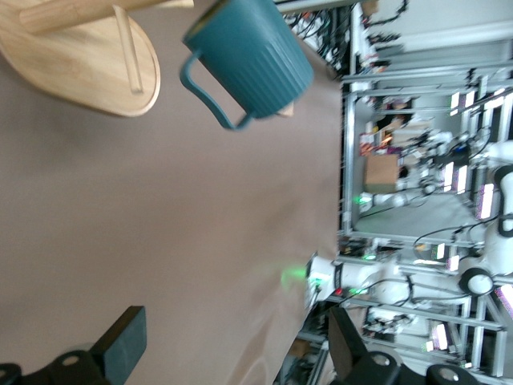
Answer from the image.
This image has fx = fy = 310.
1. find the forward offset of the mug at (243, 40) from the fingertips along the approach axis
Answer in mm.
Around 93 mm
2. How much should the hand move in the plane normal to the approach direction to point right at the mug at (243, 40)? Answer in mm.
2 mm to the left and 176 mm up
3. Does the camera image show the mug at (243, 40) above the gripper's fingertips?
Yes
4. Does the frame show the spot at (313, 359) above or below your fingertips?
Below
